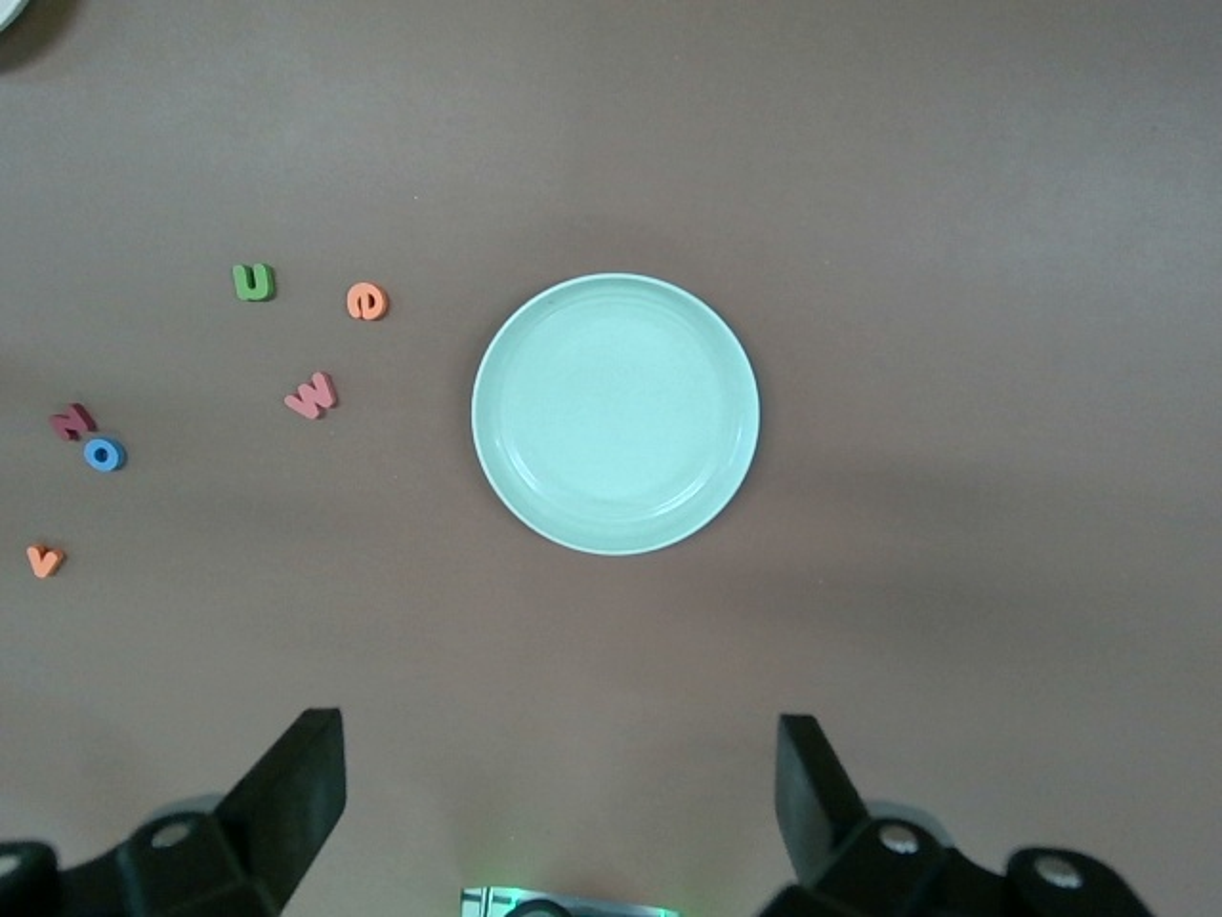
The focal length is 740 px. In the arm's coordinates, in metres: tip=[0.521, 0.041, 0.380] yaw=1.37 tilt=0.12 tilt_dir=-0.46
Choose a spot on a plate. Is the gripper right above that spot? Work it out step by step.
Plate: pixel (617, 396)
Spot straight below the gripper: (611, 421)
Offset right in the picture ≈ 0.004 m
Offset up in the picture ≈ 0.018 m
Picture right, in the arm's axes = (cos(yaw), sin(yaw)) = (cos(1.37), sin(1.37)) = (0.199, 0.980)
Picture up, in the arm's axes = (-sin(yaw), cos(yaw)) = (-0.980, 0.199)
Move = offset right · picture right + offset up · picture up = 0.004 · (0.199, 0.980) + 0.018 · (-0.980, 0.199) = (-0.017, 0.008) m
Target = tip + move = (0.521, 0.041) + (-0.017, 0.008) = (0.504, 0.049) m
Length of the move = √((-0.017)² + 0.008²) = 0.019 m
Lined up (within 0.02 m)? 0.019 < 0.02, so yes
